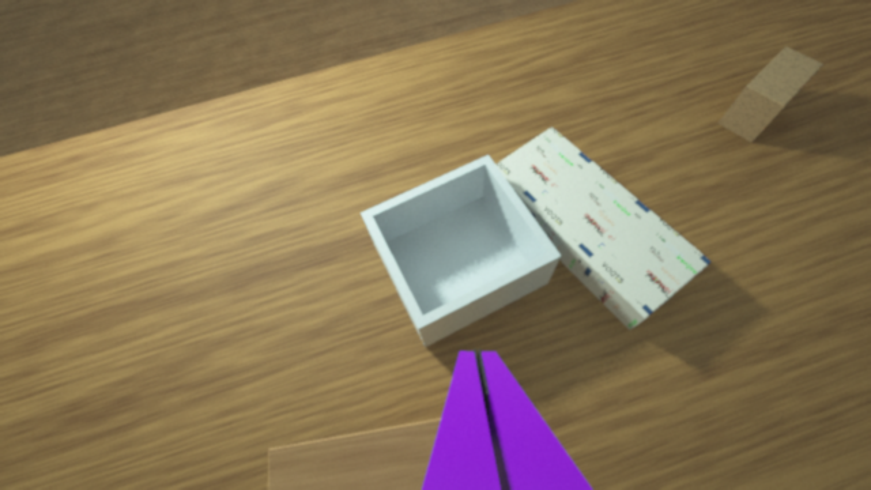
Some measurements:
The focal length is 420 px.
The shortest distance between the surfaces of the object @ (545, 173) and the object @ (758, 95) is 0.155 metres.
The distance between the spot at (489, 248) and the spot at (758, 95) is 0.282 metres.
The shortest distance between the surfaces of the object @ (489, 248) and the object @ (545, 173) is 0.005 metres.
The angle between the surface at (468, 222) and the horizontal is 0 degrees.
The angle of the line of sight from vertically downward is 27 degrees.
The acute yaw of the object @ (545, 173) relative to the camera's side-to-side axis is 53 degrees.
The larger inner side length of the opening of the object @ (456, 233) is 0.104 metres.
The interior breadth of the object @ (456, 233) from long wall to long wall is 0.094 metres.
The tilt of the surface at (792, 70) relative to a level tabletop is 0 degrees.
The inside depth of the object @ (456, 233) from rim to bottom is 0.050 metres.
